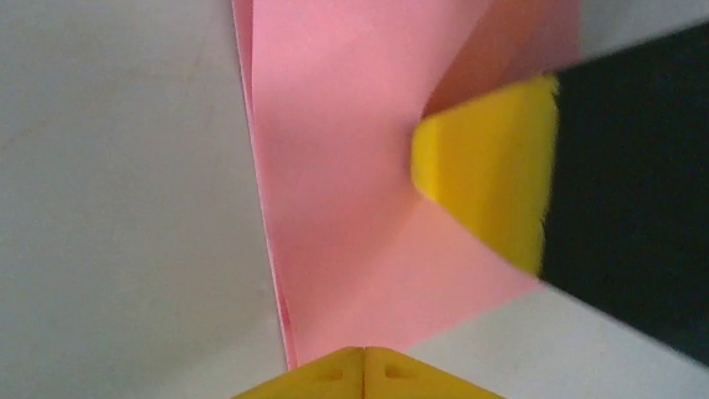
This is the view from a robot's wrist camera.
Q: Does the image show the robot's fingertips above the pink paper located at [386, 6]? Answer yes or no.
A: No.
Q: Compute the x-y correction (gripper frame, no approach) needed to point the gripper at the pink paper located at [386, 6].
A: Right by 0.5 cm / up by 6.3 cm.
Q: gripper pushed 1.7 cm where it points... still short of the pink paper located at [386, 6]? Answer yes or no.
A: Yes.
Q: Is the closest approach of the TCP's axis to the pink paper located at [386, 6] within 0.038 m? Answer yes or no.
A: No.
